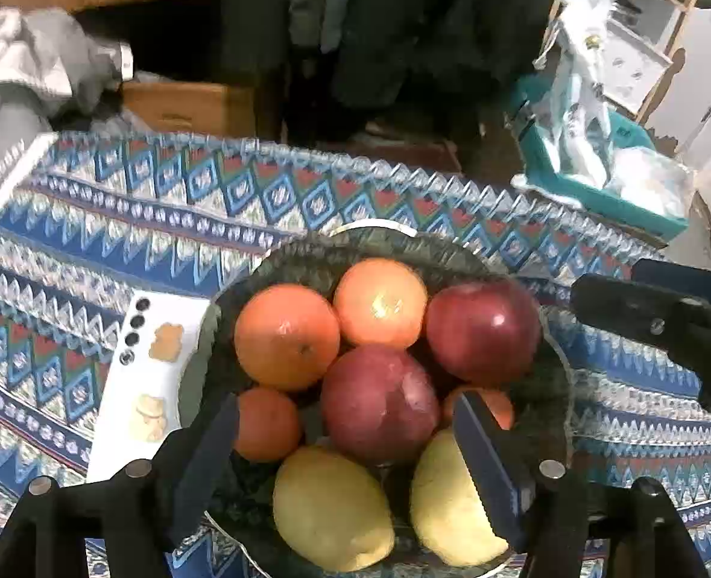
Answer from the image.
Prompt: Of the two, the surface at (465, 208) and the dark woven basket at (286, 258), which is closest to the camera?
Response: the dark woven basket at (286, 258)

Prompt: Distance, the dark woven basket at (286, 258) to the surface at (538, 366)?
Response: 18.7 centimetres

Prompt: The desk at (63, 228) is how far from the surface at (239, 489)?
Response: 27.2 centimetres

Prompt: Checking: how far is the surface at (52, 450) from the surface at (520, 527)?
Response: 29.1 centimetres

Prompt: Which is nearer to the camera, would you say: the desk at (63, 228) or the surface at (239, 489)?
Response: the surface at (239, 489)

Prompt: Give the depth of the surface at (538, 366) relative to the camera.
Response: 22.7 centimetres

